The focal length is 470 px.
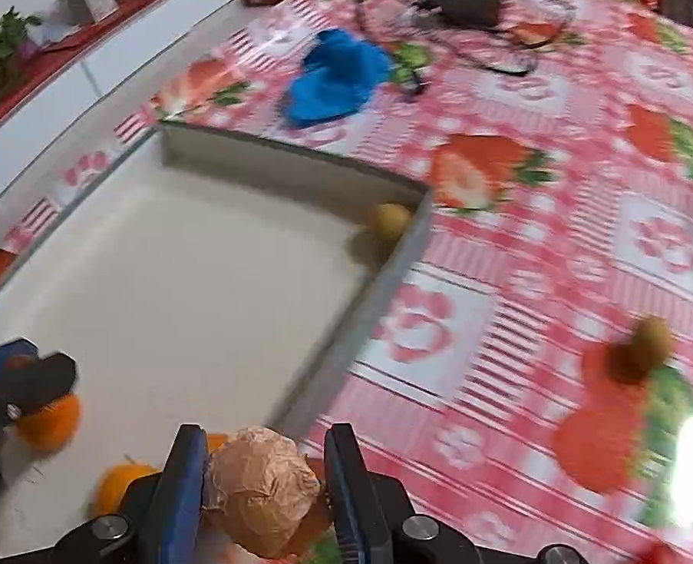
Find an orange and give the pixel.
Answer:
[51, 421]

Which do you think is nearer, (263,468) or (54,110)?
(263,468)

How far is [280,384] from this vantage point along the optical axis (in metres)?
0.213

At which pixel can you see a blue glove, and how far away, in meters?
(338, 75), 0.356 meters

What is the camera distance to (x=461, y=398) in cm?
20.1

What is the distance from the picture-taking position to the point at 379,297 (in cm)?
21.2

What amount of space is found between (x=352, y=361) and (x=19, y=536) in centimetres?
19.1

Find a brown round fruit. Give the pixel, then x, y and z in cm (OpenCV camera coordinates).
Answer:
(645, 348), at (14.1, 2.7, 18.8)

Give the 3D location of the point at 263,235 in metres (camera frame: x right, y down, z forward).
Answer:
(-0.048, -0.027, 0.271)

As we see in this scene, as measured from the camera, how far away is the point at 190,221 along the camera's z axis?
286 mm

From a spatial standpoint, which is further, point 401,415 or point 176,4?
point 176,4

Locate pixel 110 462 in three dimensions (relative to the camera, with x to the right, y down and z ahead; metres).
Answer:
(-0.111, 0.086, 0.193)

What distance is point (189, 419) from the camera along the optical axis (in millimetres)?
206

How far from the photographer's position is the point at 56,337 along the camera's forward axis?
242 mm

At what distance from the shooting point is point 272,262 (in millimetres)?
258

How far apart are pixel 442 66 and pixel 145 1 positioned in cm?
165.6

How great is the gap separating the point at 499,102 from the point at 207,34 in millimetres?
1807

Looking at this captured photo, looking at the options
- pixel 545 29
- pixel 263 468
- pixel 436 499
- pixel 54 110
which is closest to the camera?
pixel 263 468

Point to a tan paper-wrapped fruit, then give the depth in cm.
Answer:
(265, 498), 9.3 cm

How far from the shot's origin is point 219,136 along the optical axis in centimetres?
28.9

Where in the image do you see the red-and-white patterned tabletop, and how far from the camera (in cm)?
(529, 267), 24.0 cm

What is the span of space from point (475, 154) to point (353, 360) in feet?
0.551
